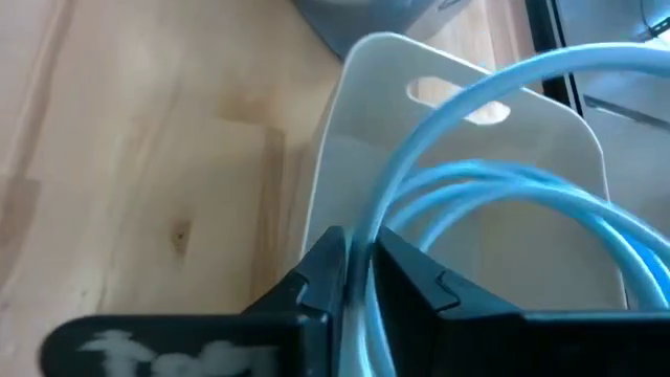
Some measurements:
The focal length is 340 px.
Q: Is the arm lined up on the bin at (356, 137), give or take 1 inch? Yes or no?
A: Yes
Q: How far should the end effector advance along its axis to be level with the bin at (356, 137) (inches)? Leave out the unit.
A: 4.2
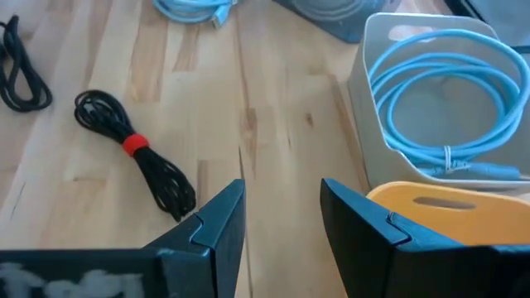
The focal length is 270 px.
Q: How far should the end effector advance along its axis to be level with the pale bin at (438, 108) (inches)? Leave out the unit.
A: 8.9
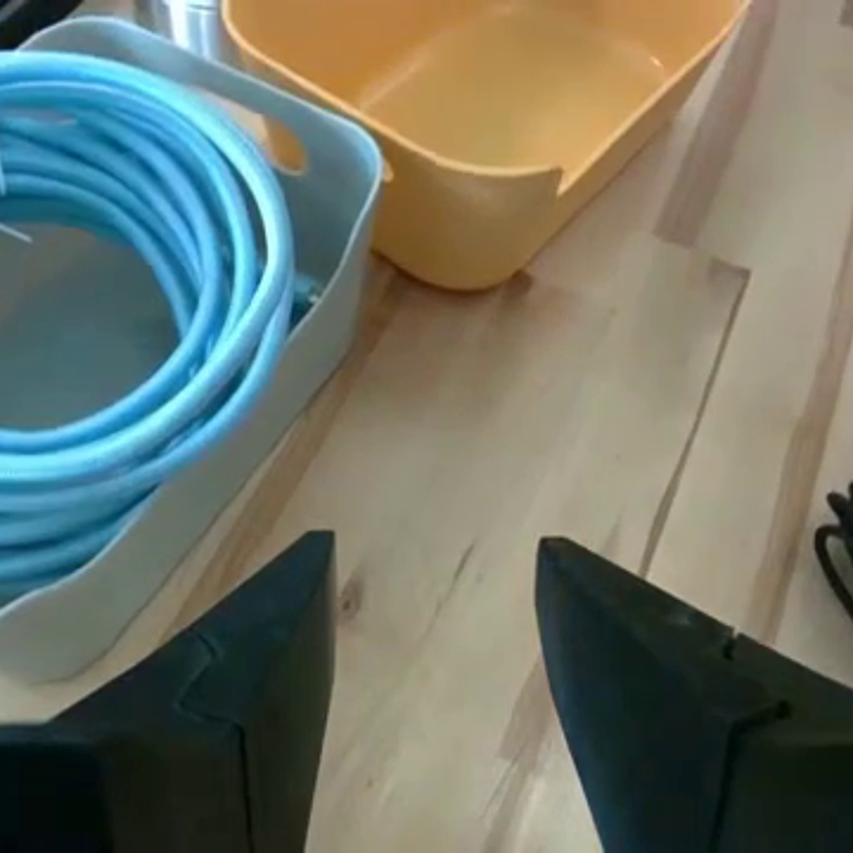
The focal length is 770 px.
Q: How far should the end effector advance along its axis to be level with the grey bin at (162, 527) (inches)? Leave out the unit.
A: 4.1
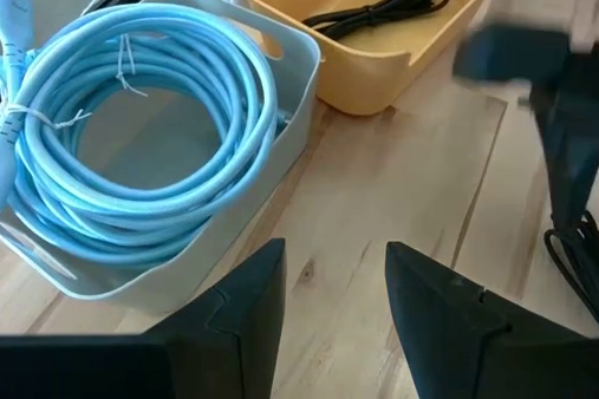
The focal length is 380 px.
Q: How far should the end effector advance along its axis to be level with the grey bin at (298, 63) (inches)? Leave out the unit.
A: 6.9
